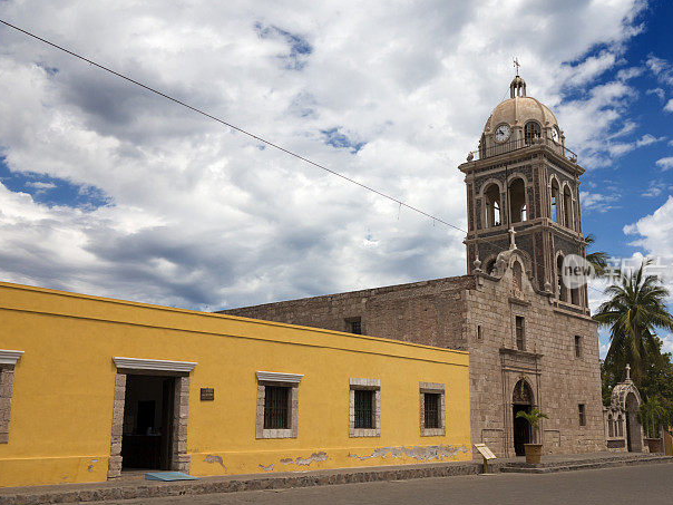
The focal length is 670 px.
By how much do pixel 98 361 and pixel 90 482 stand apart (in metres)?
2.31

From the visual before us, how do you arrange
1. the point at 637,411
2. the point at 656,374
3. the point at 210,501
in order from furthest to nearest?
the point at 656,374 > the point at 637,411 > the point at 210,501

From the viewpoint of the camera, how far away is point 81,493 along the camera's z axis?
436 inches

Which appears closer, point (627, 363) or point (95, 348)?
point (95, 348)

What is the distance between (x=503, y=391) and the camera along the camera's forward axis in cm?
2439

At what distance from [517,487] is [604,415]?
18549 mm

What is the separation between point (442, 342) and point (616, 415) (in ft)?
44.4

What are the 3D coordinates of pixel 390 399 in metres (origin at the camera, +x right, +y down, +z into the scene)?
(1.62, 4.41, 19.87)

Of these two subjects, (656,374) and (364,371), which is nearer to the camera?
(364,371)

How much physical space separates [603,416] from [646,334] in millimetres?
8434

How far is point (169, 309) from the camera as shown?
1486cm

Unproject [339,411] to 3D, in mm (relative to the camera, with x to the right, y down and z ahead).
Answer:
(81, 4367, 18209)

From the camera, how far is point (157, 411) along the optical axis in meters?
18.0

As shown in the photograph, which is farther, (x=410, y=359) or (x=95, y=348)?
(x=410, y=359)

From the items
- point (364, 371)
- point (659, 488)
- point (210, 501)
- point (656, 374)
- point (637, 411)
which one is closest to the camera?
point (210, 501)

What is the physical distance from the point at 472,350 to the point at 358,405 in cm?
605

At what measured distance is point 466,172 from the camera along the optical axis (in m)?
39.9

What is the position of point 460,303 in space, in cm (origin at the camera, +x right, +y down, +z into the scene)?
(442, 183, 2355)

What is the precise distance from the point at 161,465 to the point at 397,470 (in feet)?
19.2

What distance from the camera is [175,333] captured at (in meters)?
14.9

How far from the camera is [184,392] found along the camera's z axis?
1478 cm

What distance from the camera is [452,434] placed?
21.9 m

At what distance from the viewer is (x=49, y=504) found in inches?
423
